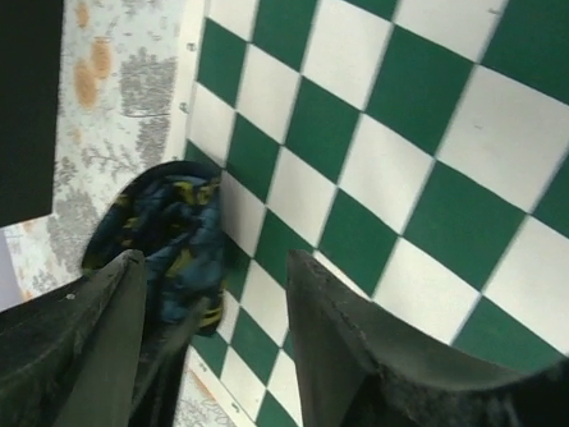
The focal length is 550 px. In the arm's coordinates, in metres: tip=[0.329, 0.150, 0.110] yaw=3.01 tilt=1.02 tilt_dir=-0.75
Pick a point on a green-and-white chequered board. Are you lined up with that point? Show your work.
Green-and-white chequered board: pixel (473, 105)
Spot straight below the gripper: (434, 183)
Error right in the image ≈ 0.011 m
Error up in the image ≈ 0.032 m
Image right, in the arm's axes = (cos(yaw), sin(yaw)) = (cos(3.01), sin(3.01)) = (-0.991, 0.131)
Image up, in the arm's axes = (-sin(yaw), cos(yaw)) = (-0.131, -0.991)
Move = error right × image right + error up × image up = 0.011 × (-0.991, 0.131) + 0.032 × (-0.131, -0.991) = (-0.015, -0.030) m
New position = tip + move = (0.329, 0.150) + (-0.015, -0.030) = (0.314, 0.120) m
Length of the move = √((-0.015)² + (-0.030)²) = 0.034 m
Lined up (within 0.02 m)? 0.034 ≥ 0.02, so no
